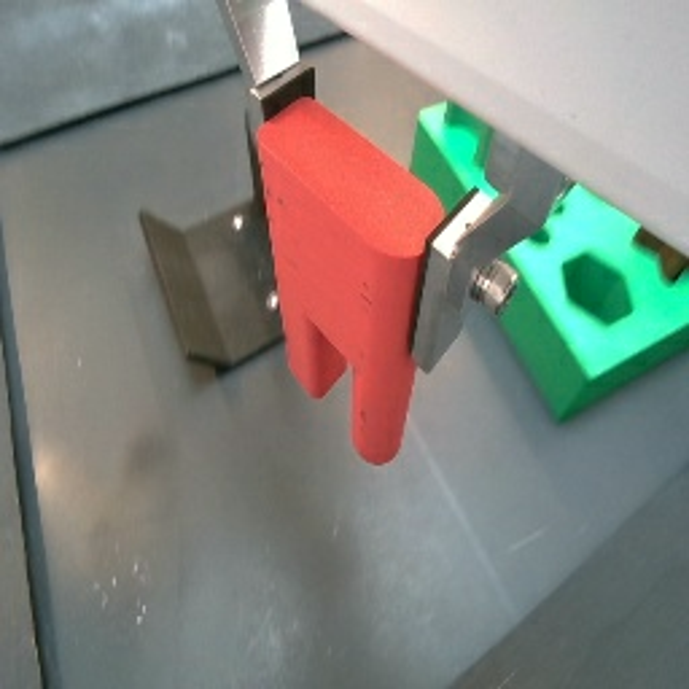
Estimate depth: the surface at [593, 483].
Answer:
11.5 in.
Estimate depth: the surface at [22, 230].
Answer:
14.9 in.
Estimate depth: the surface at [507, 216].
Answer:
3.9 in.
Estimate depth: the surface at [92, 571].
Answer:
10.2 in.
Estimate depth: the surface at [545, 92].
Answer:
2.5 in.
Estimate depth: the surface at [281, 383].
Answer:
12.5 in.
